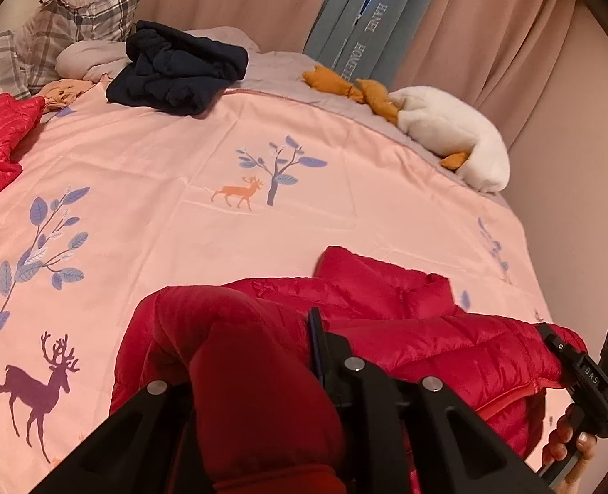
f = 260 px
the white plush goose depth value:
607 mm
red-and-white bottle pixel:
Not in this picture
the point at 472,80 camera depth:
892 mm
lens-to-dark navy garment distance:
370 mm
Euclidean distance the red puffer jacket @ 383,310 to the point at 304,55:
1153 mm
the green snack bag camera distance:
Not in the image
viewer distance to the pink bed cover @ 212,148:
383 mm
